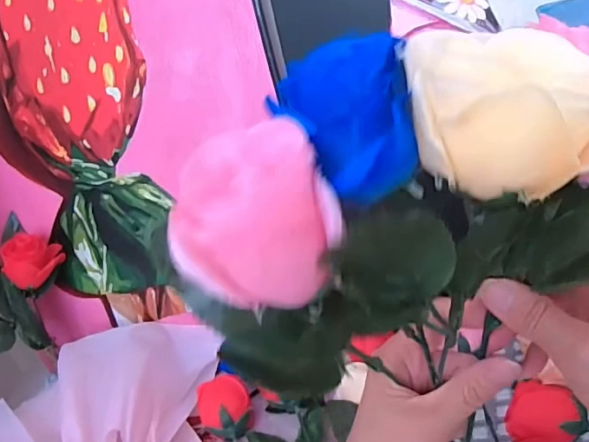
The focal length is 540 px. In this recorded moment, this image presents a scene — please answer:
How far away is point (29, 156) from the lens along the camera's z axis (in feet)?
1.767

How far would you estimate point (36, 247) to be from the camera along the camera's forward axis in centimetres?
52.4

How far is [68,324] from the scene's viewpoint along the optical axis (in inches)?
23.86

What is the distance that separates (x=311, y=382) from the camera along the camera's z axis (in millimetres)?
208

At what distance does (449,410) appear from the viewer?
0.727 ft

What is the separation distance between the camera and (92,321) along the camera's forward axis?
0.598 metres

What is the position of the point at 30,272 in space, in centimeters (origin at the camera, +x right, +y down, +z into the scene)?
(-28.8, 5.2, 52.3)

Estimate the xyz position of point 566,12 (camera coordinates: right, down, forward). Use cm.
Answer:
(19.8, -16.2, 34.4)

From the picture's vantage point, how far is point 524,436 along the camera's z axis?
0.328 m

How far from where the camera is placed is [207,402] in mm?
442

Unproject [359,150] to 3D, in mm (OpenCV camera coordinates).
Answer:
(18, -20, 149)

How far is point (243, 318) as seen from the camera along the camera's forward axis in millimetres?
202
